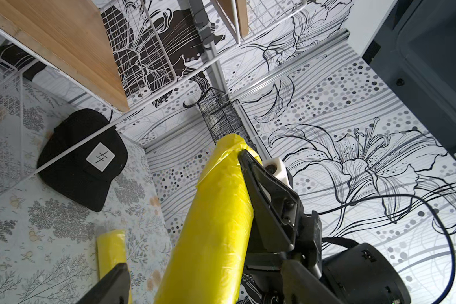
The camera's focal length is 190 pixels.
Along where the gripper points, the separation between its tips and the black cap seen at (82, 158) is 31.5 centimetres.
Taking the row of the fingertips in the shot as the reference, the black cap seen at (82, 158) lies above it.
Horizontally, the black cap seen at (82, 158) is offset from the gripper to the left.
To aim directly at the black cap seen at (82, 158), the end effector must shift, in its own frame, down.
